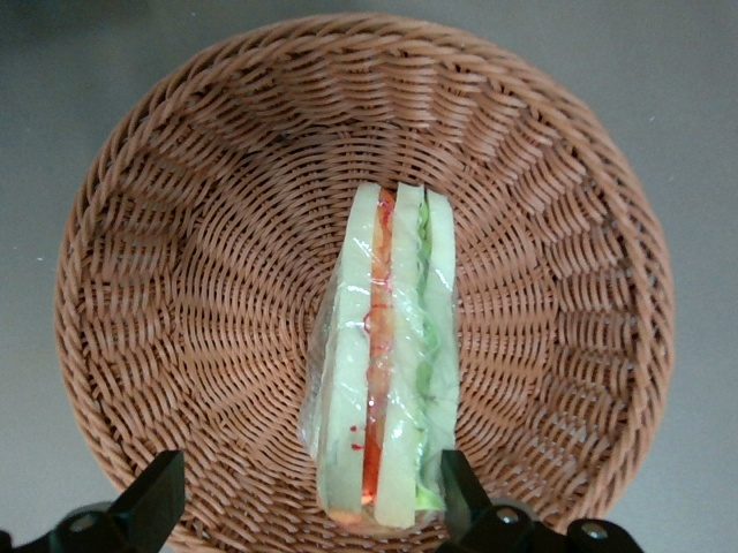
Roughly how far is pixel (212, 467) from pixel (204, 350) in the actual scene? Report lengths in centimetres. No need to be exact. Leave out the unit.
7

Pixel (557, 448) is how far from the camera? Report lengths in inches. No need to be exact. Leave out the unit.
9

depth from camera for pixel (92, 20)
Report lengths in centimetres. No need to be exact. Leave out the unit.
25

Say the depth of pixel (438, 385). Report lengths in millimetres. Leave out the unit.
174

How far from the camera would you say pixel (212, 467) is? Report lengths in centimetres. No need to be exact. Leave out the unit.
26

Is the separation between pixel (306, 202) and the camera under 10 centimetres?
No.

